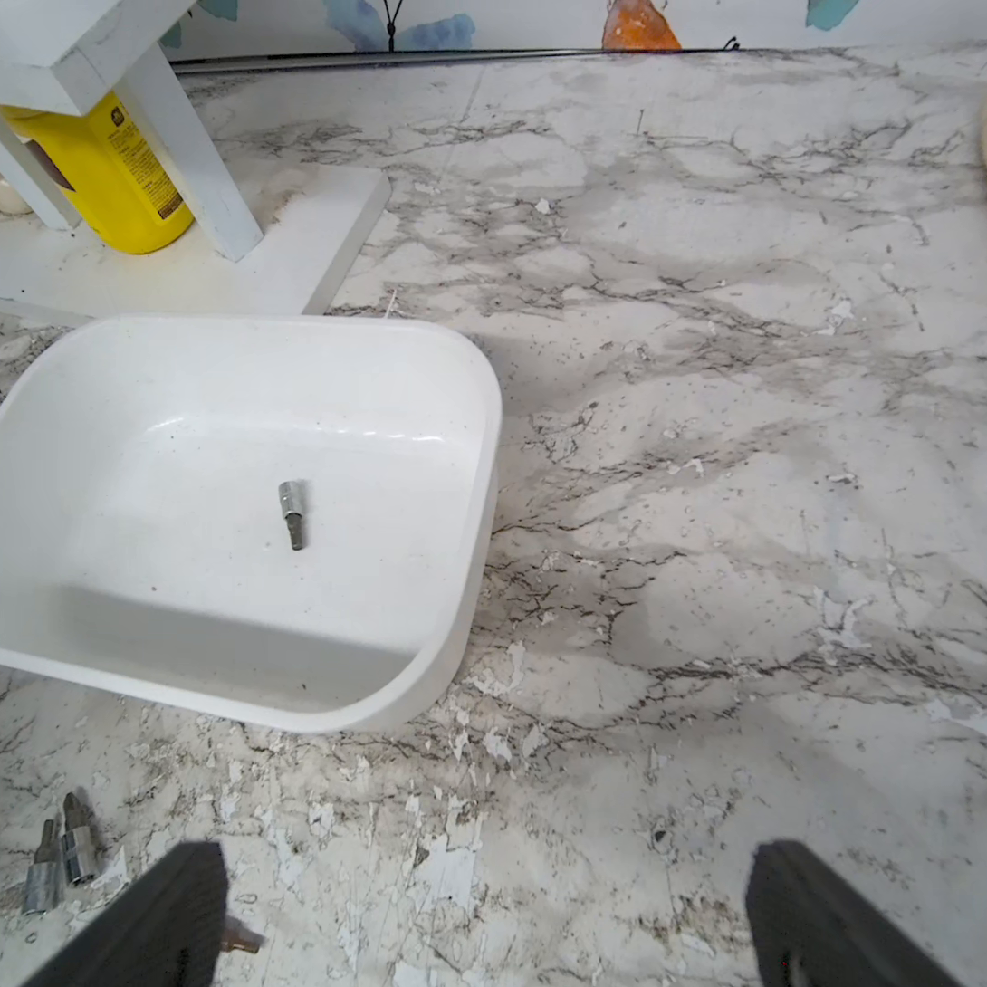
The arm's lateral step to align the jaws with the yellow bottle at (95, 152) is 20.9 cm left.
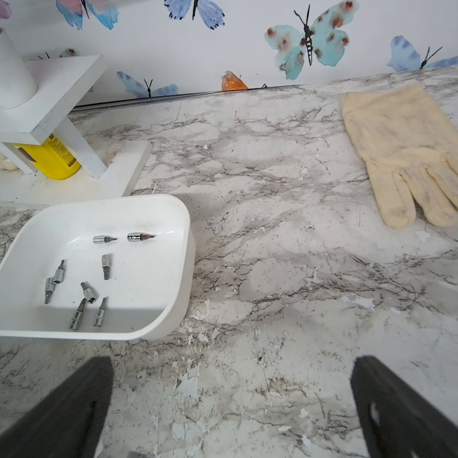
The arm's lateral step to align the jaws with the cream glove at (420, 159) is 25.2 cm right.
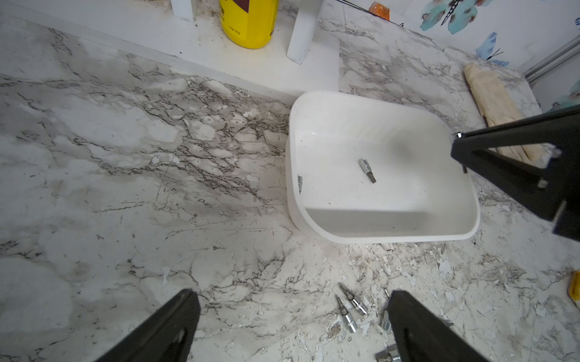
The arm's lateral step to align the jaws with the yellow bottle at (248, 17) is 5.2 cm left.
